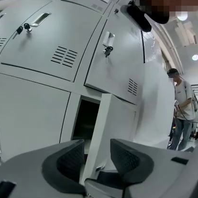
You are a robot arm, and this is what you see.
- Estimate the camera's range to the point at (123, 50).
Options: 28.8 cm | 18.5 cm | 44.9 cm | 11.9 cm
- 28.8 cm
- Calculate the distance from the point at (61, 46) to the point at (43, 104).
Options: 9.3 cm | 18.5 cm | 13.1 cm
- 18.5 cm
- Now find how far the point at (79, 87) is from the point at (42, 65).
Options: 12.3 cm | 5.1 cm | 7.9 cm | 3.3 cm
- 12.3 cm
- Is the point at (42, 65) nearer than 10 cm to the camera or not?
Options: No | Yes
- No
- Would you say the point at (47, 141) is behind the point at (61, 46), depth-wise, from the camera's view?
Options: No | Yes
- No
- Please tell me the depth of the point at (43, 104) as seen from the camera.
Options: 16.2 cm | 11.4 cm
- 16.2 cm
